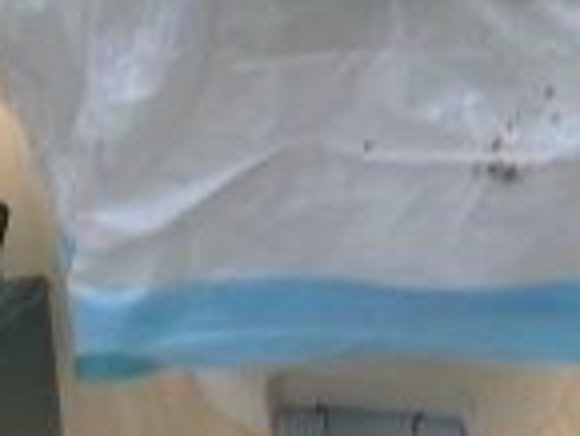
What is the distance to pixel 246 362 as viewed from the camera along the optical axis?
0.671 ft

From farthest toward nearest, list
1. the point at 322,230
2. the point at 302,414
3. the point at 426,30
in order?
1. the point at 302,414
2. the point at 322,230
3. the point at 426,30

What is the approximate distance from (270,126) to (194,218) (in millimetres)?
27

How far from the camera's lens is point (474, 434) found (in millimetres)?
326

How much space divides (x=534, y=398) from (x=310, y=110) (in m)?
0.186

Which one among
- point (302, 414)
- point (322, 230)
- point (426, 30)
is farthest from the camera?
point (302, 414)

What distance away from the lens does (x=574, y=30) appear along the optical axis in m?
0.159

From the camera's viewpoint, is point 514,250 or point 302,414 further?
point 302,414

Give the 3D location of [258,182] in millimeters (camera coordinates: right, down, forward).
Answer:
(-7, -7, 187)

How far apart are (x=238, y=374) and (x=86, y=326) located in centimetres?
11.7

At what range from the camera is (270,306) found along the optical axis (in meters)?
0.199

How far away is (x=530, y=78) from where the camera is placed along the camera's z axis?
0.165m

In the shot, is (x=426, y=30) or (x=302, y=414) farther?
(x=302, y=414)

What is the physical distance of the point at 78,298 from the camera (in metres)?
0.204

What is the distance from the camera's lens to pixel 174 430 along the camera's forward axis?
361 millimetres

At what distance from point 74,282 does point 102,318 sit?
11 mm

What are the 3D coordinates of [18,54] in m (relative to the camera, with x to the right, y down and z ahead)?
(-0.065, -0.039, 0.212)

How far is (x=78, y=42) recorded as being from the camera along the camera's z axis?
0.629ft

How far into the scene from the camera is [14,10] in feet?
0.662

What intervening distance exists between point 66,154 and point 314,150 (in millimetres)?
78

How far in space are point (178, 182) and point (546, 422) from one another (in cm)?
22.4

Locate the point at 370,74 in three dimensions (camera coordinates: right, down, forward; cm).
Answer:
(1.6, -2.8, 17.3)
